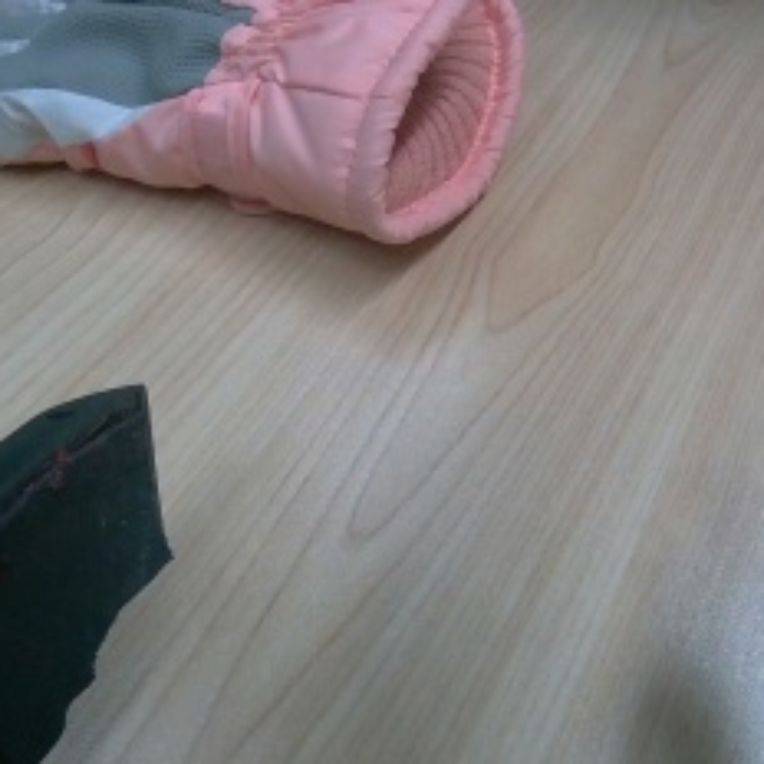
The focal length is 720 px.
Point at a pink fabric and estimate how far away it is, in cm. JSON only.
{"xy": [344, 123], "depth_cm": 15.9}
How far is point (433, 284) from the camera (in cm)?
17.7
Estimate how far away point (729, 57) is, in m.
0.232
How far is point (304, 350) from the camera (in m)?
0.167
